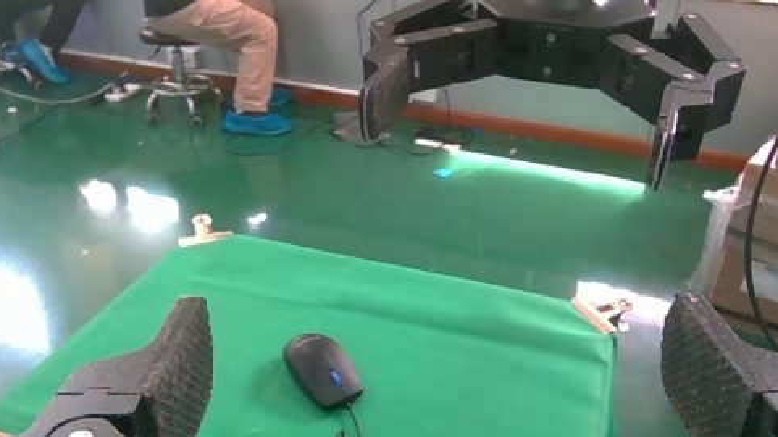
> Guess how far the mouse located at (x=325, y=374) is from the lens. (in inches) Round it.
That's 28 inches.
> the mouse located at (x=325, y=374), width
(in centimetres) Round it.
It's about 6 centimetres across.
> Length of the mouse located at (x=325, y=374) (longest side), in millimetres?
Approximately 91 millimetres.
